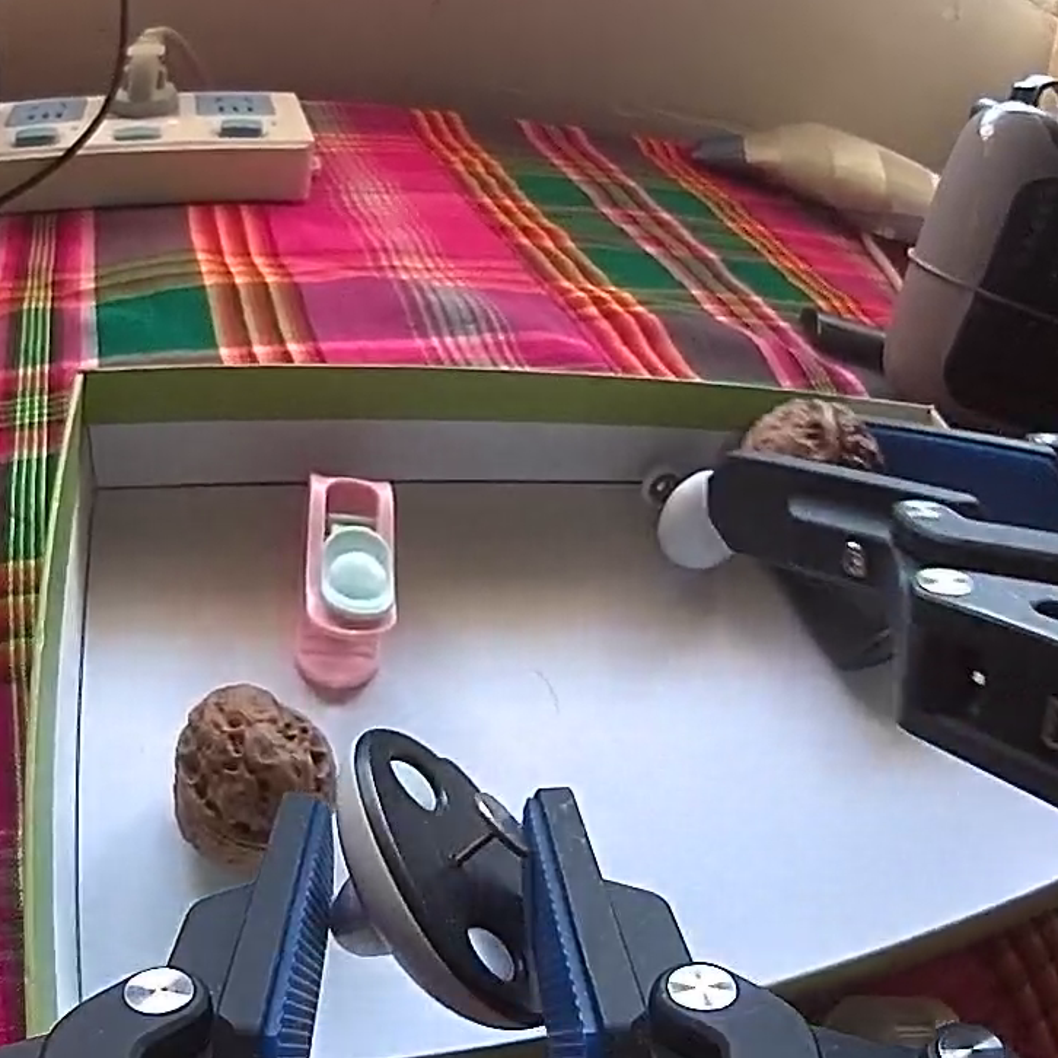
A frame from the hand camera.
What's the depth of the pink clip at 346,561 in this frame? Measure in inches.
6.8
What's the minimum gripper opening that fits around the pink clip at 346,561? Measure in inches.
0.7
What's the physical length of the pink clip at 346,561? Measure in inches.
1.8
